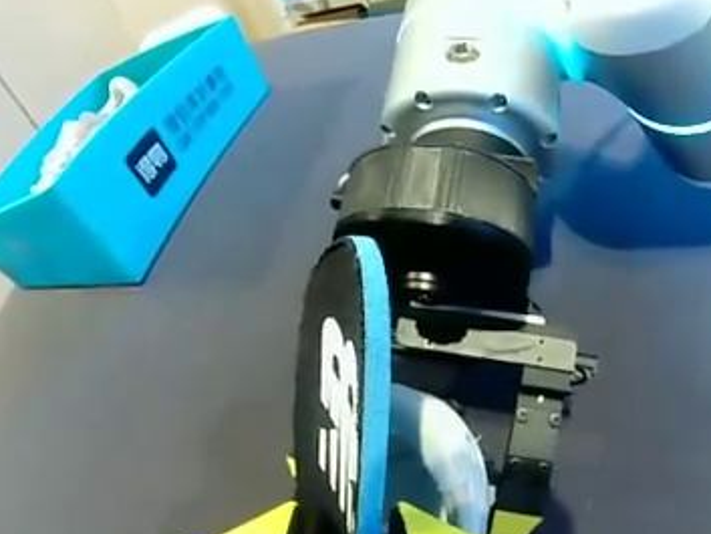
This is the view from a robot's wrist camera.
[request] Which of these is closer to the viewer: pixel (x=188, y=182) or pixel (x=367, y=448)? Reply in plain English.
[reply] Between pixel (x=188, y=182) and pixel (x=367, y=448), the one closer to the camera is pixel (x=367, y=448).
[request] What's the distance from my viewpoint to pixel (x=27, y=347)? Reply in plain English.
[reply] Pixel (x=27, y=347) appears at a camera distance of 15.4 in.
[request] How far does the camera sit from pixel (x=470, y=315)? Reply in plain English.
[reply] The camera is separated from pixel (x=470, y=315) by 6.5 in.
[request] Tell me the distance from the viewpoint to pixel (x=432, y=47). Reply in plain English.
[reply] Pixel (x=432, y=47) has a depth from the camera of 7.5 in.
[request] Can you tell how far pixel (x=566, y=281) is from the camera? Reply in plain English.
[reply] The camera sees pixel (x=566, y=281) at a depth of 10.4 in.
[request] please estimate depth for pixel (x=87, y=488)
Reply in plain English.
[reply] In camera coordinates, pixel (x=87, y=488) has a depth of 9.9 in.
